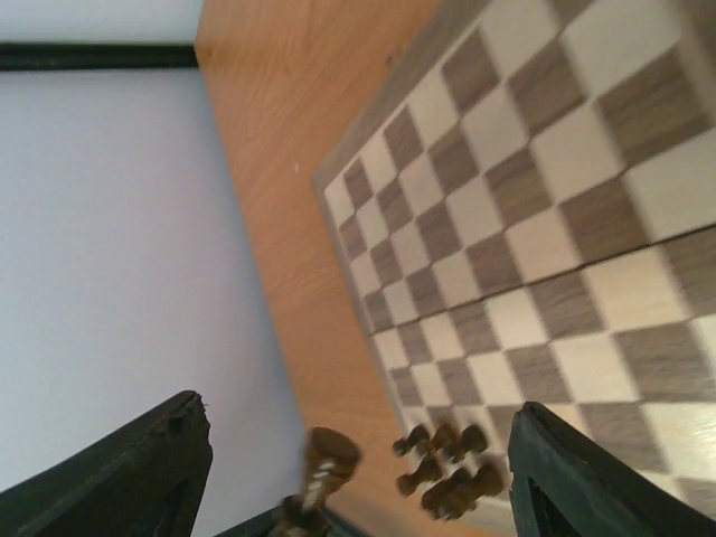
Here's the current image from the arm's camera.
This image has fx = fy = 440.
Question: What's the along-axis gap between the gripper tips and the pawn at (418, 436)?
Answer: 0.145 meters.

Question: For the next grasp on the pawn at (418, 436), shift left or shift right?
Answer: Right.

